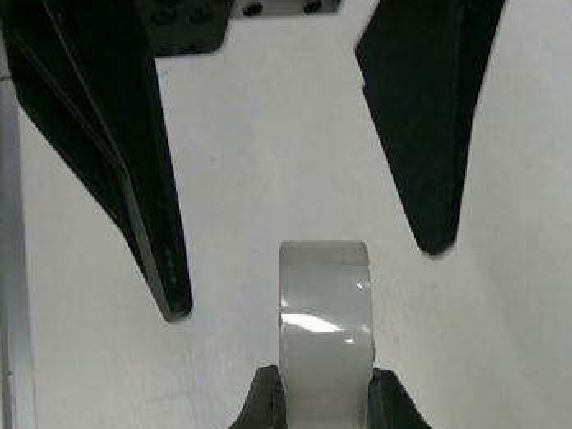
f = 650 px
Measured in 3D, the distance from the point at 59,327 to the point at 510,390 is 29.7 cm.
The range from the camera to the point at 183,142 is 50.3 cm.
From the lens, the point at 543,56 is about 50.1 cm away.
From the point at 441,324 to the point at 140,401 it is 19.8 cm.
From the lens, the point at 140,401 is about 40.7 cm away.
